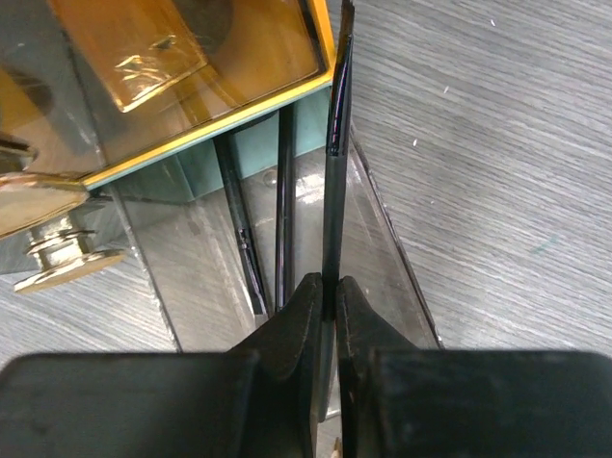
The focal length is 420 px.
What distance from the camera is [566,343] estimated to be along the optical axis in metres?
0.174

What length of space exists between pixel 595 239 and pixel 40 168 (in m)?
0.203

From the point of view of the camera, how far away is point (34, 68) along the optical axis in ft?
0.279

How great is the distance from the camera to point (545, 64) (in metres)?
0.176

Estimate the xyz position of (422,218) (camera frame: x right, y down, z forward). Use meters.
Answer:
(0.053, -0.005, 0.185)

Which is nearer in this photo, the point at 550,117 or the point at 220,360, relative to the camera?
the point at 220,360

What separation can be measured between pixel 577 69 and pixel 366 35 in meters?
0.094

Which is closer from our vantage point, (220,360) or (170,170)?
(220,360)

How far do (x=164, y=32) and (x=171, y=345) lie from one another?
15.4 centimetres

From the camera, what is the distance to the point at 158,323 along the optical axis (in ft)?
0.674

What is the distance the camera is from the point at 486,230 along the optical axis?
0.180 meters

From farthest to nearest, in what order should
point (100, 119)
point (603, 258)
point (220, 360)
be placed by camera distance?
1. point (603, 258)
2. point (100, 119)
3. point (220, 360)

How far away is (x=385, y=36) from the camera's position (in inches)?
7.39

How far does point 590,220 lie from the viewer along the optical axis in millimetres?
173

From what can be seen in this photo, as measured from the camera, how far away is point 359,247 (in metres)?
0.190

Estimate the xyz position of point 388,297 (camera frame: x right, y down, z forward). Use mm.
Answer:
(38, 31, 187)

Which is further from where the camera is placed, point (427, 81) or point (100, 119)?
point (427, 81)

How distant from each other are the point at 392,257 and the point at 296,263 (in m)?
0.044

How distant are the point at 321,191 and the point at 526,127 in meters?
0.096

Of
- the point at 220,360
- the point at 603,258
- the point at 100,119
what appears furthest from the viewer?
the point at 603,258

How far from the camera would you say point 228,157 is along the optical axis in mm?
191

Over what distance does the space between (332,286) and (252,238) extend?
76 millimetres

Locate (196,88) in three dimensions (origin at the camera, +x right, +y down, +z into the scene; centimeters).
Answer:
(-2.8, -3.6, 10.8)
